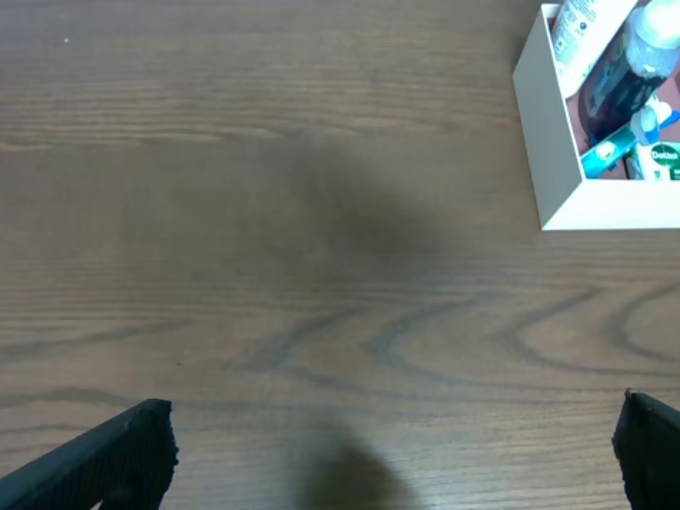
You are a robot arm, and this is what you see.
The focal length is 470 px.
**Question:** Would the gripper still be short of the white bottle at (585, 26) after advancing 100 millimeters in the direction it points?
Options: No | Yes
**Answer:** Yes

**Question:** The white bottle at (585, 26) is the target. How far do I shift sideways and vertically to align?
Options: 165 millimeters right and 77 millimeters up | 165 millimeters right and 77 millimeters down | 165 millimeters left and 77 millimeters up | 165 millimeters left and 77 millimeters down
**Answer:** 165 millimeters right and 77 millimeters up

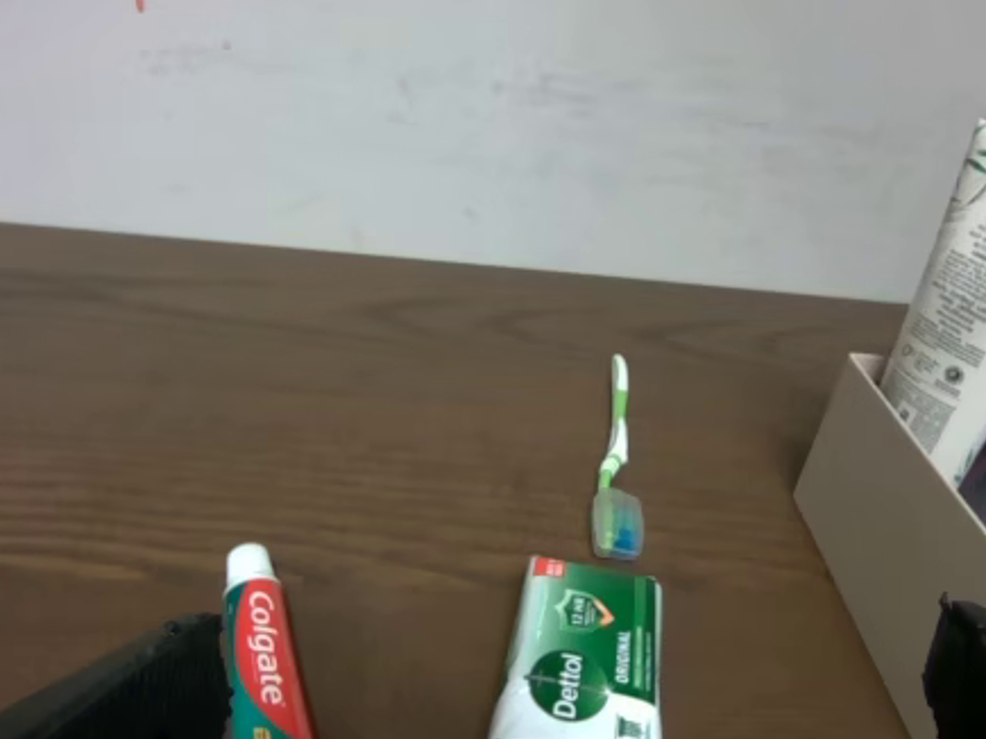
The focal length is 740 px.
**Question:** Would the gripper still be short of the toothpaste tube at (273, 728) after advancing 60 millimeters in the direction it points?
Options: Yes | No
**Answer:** Yes

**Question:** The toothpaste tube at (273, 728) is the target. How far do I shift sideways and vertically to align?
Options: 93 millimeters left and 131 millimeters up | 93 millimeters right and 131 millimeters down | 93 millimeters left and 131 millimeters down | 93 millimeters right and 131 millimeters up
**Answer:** 93 millimeters left and 131 millimeters down

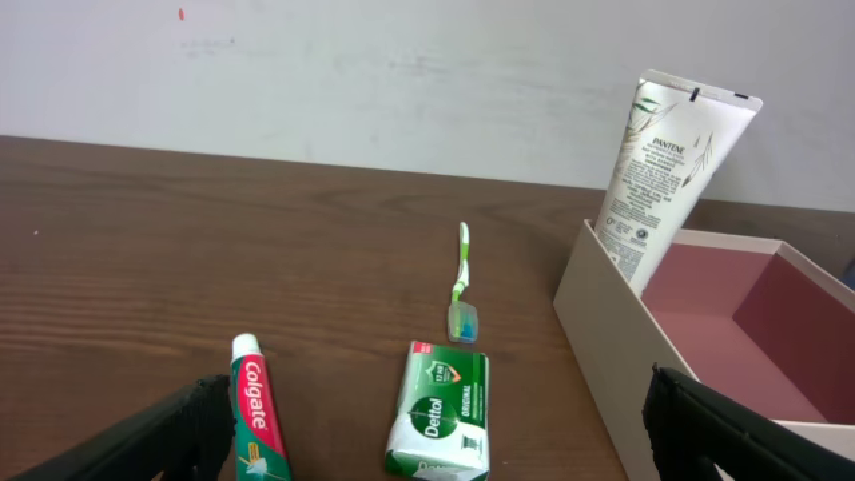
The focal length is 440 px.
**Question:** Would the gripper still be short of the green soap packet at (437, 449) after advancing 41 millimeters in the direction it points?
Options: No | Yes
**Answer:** Yes

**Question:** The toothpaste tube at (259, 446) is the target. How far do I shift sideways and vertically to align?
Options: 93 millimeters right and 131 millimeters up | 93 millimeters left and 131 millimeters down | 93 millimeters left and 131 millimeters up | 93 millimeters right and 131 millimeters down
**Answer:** 93 millimeters left and 131 millimeters down

